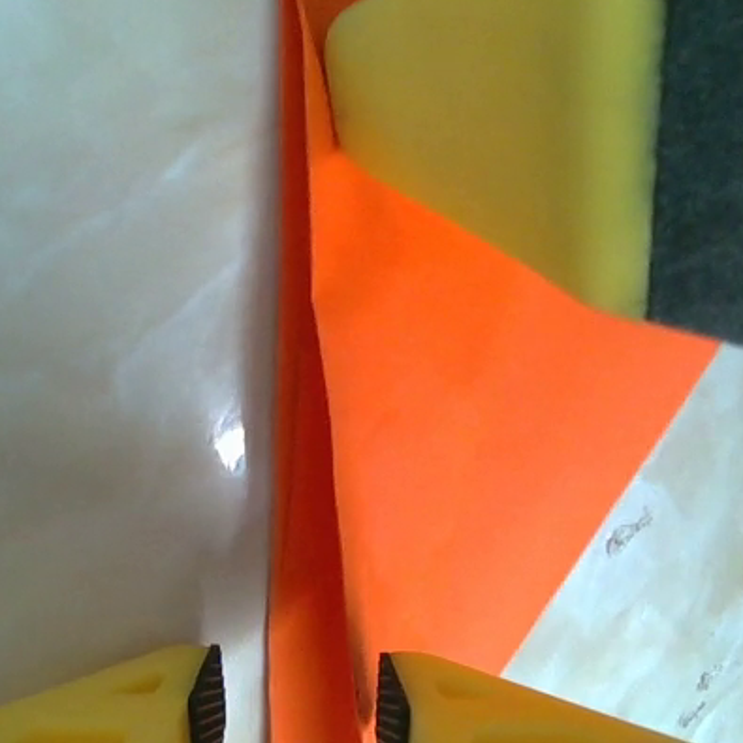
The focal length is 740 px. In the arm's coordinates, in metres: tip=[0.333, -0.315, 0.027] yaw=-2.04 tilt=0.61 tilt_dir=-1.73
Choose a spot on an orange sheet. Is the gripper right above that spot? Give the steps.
Orange sheet: pixel (469, 416)
Going straight down, the gripper lands at: (260, 645)
Error right in the picture ≈ 0.036 m
Error up in the picture ≈ 0.028 m
Picture right, in the arm's axes = (cos(yaw), sin(yaw)) = (cos(-2.04), sin(-2.04)) = (-0.452, -0.892)
Picture up, in the arm's axes = (-sin(yaw), cos(yaw)) = (0.892, -0.452)
Move = error right * picture right + error up * picture up = 0.036 * (-0.452, -0.892) + 0.028 * (0.892, -0.452) = (0.009, -0.045) m
New position = tip + move = (0.333, -0.315) + (0.009, -0.045) = (0.342, -0.360) m
Distance to move = sqrt(0.009^2 + (-0.045)^2) = 0.046 m
Lined up (within 0.02 m)? 0.046 >= 0.02, so no
